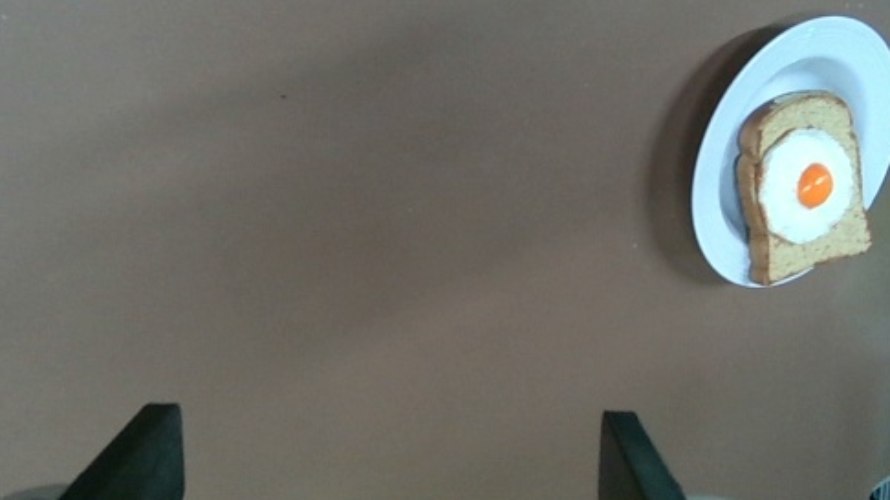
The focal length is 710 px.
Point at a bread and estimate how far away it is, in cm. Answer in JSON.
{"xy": [795, 114], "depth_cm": 54.5}
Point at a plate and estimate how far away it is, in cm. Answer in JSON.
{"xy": [832, 54], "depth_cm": 53.2}
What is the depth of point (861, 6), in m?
0.57
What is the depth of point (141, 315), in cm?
41.1
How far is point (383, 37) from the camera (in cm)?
41.7
